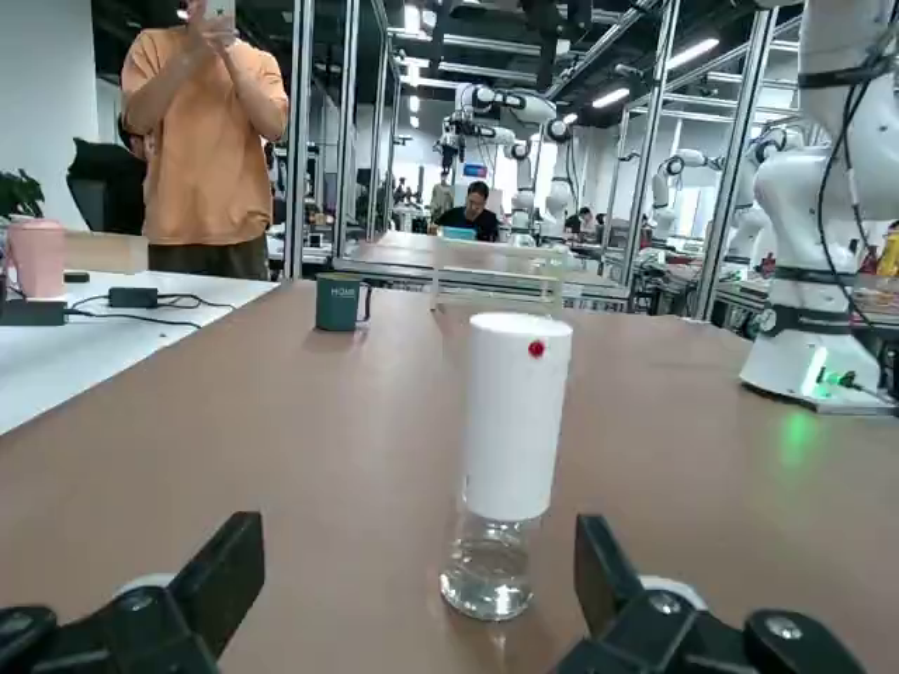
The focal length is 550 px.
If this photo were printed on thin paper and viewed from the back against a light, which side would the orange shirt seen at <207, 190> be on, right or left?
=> right
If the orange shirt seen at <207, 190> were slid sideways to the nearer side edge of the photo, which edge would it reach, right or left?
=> left
